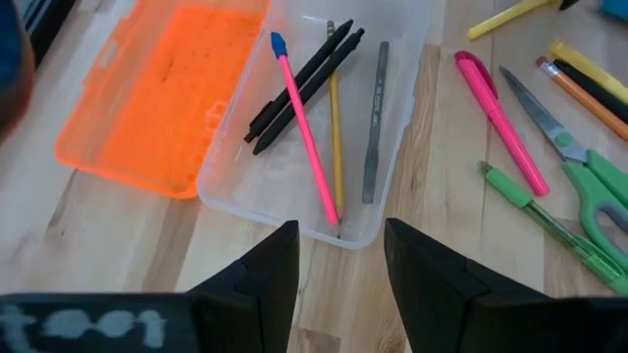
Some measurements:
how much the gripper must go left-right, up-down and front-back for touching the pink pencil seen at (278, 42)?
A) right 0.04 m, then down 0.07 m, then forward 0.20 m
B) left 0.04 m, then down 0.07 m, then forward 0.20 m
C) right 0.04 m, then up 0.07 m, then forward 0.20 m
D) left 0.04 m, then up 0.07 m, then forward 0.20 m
D)
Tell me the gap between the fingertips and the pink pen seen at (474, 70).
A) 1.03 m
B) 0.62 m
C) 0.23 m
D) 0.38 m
C)
